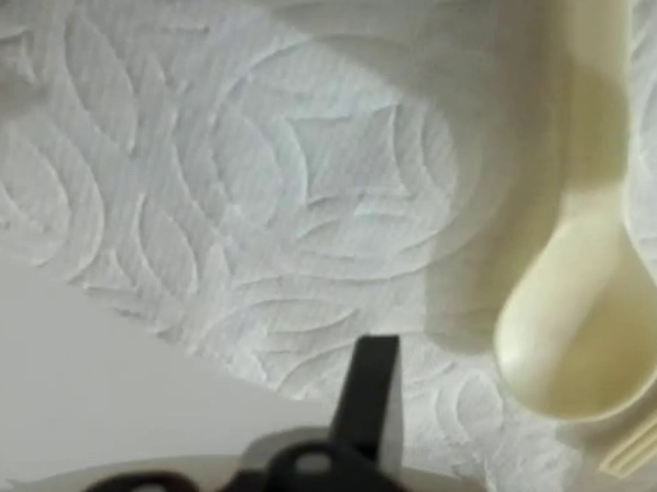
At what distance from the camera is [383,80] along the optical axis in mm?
151

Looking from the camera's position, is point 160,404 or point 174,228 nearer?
point 174,228

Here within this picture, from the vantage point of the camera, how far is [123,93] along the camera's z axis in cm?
15.7

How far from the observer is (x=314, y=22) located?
0.145m

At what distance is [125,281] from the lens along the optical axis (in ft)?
0.609

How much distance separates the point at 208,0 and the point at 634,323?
99mm

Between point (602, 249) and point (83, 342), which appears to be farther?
point (83, 342)

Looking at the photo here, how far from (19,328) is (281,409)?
55mm

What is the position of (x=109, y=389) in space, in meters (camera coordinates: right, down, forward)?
(-0.046, 0.031, 0.210)

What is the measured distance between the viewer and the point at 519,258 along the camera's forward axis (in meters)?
0.173

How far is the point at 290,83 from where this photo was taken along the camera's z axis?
0.502ft

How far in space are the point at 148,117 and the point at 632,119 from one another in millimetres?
79

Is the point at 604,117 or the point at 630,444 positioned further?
the point at 630,444

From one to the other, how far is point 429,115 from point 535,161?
21 mm

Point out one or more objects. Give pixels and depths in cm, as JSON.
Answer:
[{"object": "pale spoon", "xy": [583, 338], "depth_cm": 18.2}]

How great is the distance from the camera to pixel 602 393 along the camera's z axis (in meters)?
0.188

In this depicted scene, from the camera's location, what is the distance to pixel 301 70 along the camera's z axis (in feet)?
0.497

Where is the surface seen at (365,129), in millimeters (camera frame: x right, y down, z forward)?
(6, -20, 158)
